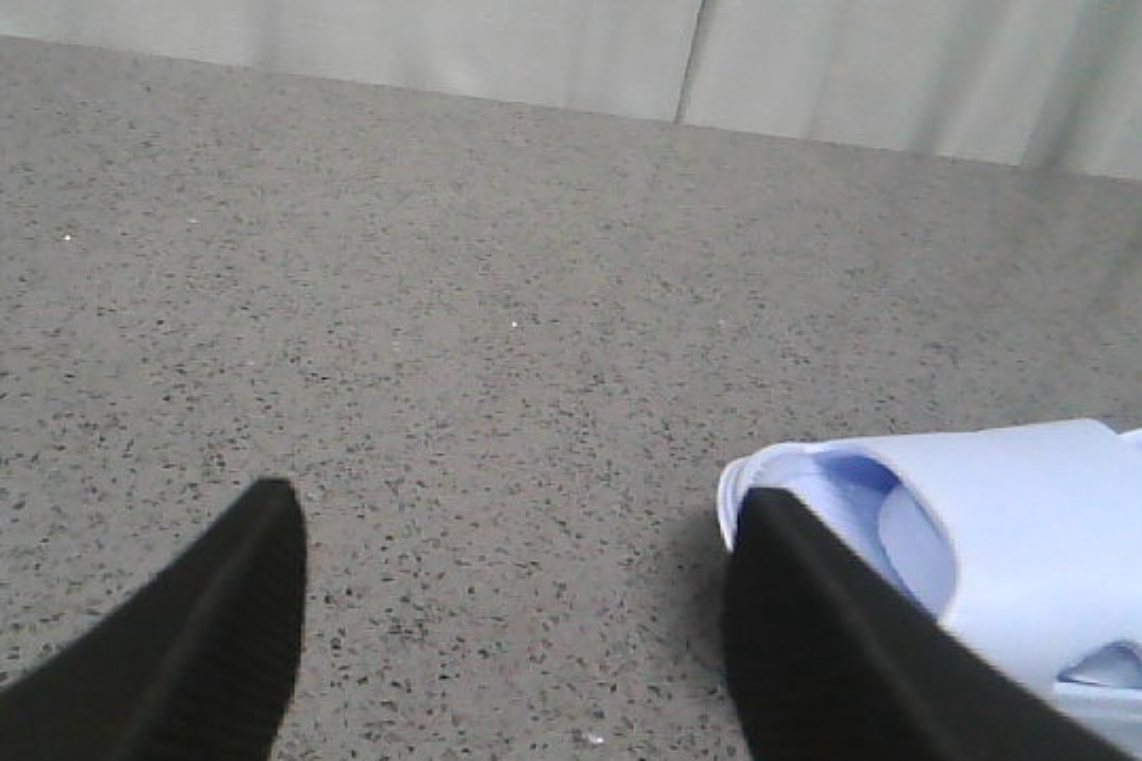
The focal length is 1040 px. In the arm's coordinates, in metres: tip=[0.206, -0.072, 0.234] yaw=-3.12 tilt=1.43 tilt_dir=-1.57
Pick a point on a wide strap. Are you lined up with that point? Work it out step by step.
Wide strap: pixel (1079, 545)
Where the gripper would land, going straight down: below the picture
Gap right in the picture ≈ 0.153 m
Gap up in the picture ≈ 0.106 m
Picture right, in the arm's axes = (cos(yaw), sin(yaw)) = (cos(-3.12), sin(-3.12)) = (-1.000, -0.022)
Picture up, in the arm's axes = (-sin(yaw), cos(yaw)) = (0.022, -1.000)
Move = gap right × picture right + gap up × picture up = 0.153 × (-1.000, -0.022) + 0.106 × (0.022, -1.000) = (-0.151, -0.109) m
New position = tip + move = (0.206, -0.072) + (-0.151, -0.109) = (0.055, -0.181) m
Distance to move = √((-0.151)² + (-0.109)²) = 0.186 m
Lined up (within 0.02 m)? 0.186 ≥ 0.02, so no
